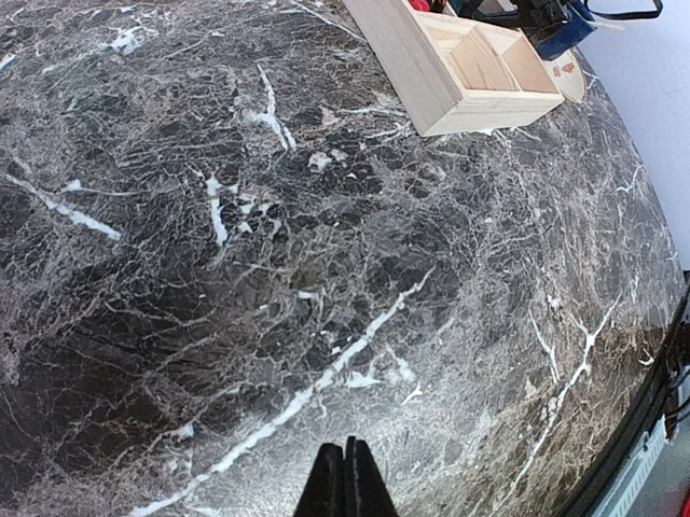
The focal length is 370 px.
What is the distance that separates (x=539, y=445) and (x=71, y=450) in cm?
31.0

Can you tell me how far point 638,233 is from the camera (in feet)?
1.287

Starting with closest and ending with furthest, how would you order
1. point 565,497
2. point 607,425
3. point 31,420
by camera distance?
point 31,420 → point 565,497 → point 607,425

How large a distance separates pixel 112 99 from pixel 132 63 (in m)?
0.031

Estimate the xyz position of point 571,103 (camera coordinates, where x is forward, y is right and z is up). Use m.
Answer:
(0.398, 0.316, 0.210)

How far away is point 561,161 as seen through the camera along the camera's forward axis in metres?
0.338

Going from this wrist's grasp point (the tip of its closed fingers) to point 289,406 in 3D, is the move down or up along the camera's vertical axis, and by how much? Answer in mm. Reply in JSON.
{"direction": "down", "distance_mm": 23}

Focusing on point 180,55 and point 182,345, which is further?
point 180,55

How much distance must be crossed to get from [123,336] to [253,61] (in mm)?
189

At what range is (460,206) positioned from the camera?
0.257m

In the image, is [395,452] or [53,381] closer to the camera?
[53,381]

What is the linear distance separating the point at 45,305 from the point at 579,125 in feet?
1.826

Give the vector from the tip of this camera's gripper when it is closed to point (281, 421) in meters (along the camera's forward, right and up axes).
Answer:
(0.084, -0.030, -0.030)

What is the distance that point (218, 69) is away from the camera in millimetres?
210

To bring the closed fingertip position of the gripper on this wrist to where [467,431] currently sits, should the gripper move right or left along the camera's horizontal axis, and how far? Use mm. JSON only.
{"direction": "right", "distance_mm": 83}

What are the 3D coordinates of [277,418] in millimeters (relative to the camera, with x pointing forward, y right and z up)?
(175, -30, -80)

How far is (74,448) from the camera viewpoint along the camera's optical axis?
132mm

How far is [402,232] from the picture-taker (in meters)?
0.231

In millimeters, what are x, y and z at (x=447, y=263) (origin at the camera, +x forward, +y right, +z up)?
(239, 74, -2)

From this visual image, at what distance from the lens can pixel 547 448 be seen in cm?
23.8

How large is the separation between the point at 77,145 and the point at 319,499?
208 mm

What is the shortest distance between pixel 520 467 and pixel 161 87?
0.359m

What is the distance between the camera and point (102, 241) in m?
0.162

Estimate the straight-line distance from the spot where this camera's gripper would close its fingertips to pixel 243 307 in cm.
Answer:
10.8

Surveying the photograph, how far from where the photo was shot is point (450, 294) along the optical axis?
0.233 meters

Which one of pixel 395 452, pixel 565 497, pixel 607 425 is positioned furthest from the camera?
pixel 607 425
